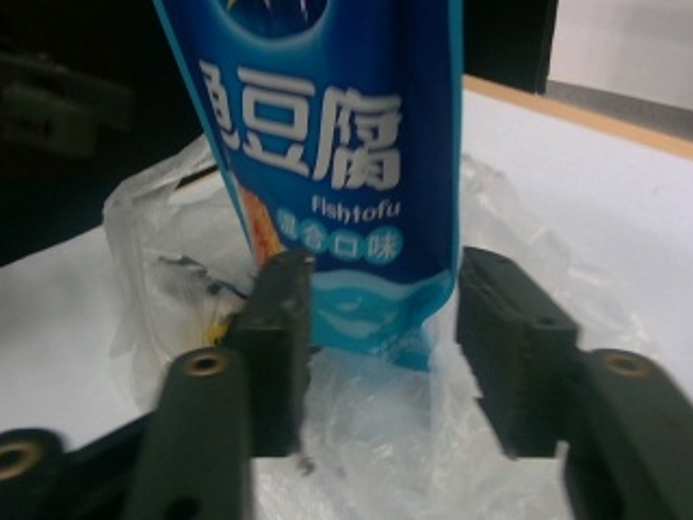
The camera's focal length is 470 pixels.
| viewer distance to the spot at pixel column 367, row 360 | 0.26 m. |
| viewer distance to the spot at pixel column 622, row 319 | 0.26 m. |
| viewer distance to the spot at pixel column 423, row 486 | 0.21 m. |
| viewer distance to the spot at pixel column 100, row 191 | 1.13 m. |
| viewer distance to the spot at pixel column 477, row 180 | 0.38 m. |
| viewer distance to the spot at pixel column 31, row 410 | 0.27 m. |
